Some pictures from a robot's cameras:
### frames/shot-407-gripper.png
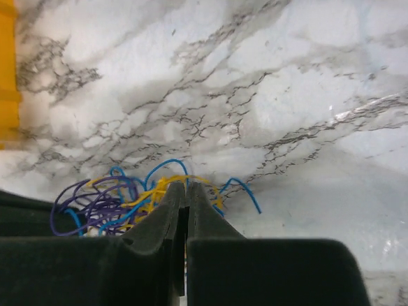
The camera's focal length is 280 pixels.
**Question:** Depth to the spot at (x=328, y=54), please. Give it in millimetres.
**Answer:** 177 millimetres

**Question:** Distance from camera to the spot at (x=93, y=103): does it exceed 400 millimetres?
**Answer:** no

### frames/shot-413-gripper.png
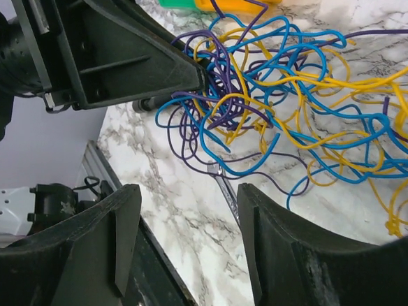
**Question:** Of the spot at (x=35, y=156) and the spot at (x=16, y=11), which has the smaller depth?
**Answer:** the spot at (x=16, y=11)

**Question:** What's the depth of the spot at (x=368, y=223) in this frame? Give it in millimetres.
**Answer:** 194 millimetres

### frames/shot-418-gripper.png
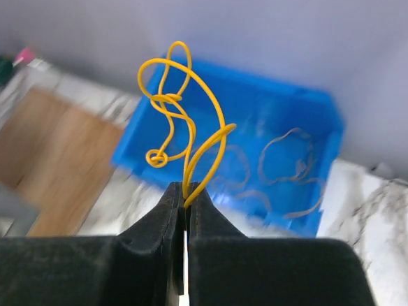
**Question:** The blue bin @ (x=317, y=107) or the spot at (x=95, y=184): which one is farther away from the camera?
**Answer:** the spot at (x=95, y=184)

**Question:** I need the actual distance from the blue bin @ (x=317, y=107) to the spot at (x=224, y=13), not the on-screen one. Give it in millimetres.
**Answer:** 143 millimetres

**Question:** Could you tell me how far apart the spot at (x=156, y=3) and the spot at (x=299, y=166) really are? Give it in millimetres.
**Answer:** 270 millimetres

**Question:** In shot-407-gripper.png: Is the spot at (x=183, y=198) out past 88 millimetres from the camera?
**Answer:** yes

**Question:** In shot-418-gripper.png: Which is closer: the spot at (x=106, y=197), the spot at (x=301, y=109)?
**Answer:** the spot at (x=301, y=109)

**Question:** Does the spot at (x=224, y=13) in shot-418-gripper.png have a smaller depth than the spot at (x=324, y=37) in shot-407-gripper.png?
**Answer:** no

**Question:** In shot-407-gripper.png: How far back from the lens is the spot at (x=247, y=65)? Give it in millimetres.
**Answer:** 197 millimetres

